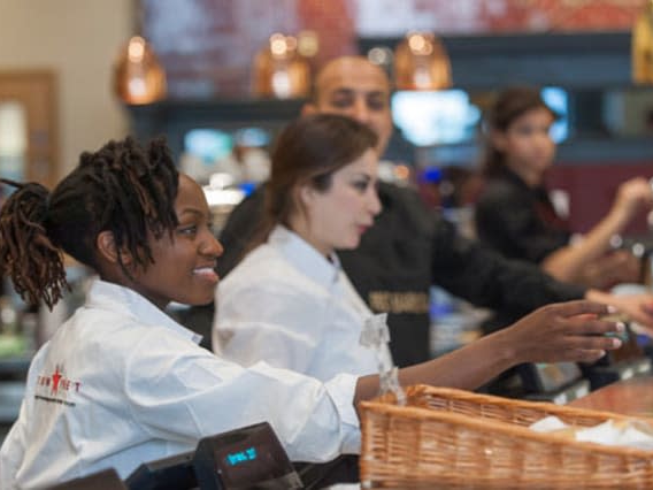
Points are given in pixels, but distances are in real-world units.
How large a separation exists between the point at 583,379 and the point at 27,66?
38.1 feet

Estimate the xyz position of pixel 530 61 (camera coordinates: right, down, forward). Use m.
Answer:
(1.32, -1.19, 12.23)

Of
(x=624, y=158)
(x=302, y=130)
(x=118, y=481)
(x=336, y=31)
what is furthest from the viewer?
(x=336, y=31)

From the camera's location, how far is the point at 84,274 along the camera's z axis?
7.91m

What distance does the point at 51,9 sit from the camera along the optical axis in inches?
578

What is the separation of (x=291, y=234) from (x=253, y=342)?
0.42 meters

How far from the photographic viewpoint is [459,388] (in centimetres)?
248

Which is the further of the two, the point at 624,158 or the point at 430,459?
the point at 624,158

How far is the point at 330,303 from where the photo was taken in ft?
12.3

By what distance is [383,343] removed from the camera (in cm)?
222

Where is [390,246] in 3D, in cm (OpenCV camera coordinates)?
(15, 0, 443)

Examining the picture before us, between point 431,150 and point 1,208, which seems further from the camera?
point 431,150

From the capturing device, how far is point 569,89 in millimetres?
12094

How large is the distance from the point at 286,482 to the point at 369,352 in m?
1.54

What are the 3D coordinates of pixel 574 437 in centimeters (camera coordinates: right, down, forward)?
(27, 21, 202)

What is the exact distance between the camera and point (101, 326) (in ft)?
8.27

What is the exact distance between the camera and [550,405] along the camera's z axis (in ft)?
7.42

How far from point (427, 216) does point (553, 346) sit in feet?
7.52

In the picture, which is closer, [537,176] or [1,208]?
[1,208]

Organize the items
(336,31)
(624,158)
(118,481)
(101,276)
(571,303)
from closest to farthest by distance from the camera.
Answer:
1. (118,481)
2. (571,303)
3. (101,276)
4. (624,158)
5. (336,31)

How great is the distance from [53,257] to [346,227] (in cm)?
132

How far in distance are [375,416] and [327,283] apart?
1.79 meters

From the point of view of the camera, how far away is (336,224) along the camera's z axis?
12.9ft
